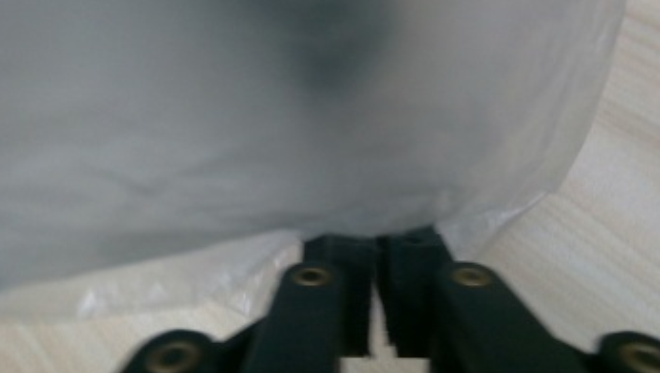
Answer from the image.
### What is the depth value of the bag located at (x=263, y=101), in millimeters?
171

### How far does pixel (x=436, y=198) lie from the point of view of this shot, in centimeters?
14.1

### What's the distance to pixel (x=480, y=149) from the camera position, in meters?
0.143

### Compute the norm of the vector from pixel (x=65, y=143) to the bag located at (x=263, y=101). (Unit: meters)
0.090

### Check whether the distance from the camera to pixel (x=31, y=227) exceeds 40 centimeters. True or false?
False

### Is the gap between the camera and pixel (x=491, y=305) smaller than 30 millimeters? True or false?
False

